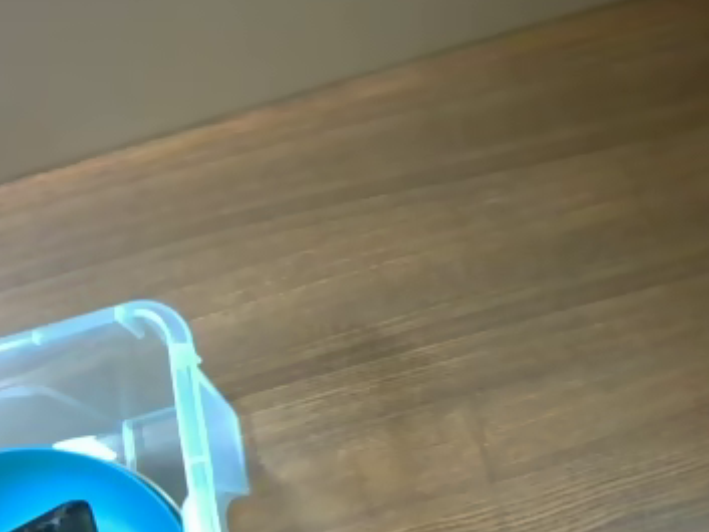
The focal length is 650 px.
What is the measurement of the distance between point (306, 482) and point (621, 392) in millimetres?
216

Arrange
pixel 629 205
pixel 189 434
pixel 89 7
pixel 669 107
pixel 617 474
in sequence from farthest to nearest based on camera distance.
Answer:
pixel 669 107
pixel 629 205
pixel 89 7
pixel 617 474
pixel 189 434

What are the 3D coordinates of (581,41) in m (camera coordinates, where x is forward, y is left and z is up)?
(0.539, -0.192, 0.190)

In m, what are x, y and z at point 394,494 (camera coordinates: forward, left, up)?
(0.409, -0.026, -0.146)

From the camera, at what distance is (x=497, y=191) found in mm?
490

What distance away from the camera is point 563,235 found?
0.47 metres

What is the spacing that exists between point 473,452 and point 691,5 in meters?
0.43

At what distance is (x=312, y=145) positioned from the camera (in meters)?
0.53

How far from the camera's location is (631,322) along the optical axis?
1.418 feet

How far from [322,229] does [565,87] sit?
23.0cm

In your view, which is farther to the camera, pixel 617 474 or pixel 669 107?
pixel 669 107

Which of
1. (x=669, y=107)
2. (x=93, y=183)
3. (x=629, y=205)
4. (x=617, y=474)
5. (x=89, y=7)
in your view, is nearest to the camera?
(x=617, y=474)

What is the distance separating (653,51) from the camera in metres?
0.52

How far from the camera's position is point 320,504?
1.358 feet

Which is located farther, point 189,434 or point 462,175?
point 462,175

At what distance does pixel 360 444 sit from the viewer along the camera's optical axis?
0.43 m

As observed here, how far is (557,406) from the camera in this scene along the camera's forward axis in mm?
416

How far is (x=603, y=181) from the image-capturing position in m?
0.48

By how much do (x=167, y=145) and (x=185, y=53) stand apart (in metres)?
0.09

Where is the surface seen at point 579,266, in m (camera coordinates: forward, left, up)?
(0.455, -0.163, 0.000)

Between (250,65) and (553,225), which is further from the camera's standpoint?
(250,65)

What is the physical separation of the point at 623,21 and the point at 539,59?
84 mm

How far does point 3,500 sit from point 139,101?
0.29 metres
